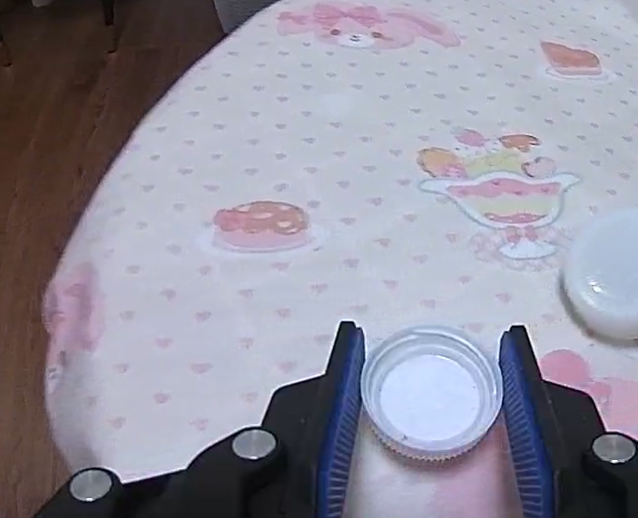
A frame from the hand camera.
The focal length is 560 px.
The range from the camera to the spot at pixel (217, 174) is 7.3 in.
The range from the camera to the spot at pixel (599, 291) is 5.5 in.
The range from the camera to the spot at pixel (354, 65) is 8.9 in.
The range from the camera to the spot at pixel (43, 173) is 36.8 in.
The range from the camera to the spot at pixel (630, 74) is 9.0 in.
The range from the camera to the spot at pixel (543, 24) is 10.1 in.
